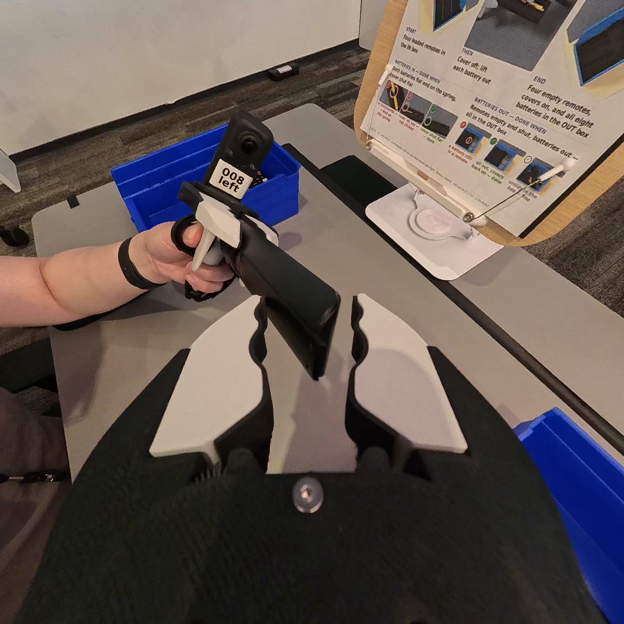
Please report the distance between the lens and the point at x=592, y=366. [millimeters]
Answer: 360 millimeters
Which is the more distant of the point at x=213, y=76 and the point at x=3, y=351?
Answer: the point at x=213, y=76
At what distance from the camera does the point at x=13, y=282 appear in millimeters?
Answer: 335 millimeters
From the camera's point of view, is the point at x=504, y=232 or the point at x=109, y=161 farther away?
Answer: the point at x=109, y=161
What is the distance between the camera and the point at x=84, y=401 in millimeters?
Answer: 377 millimeters
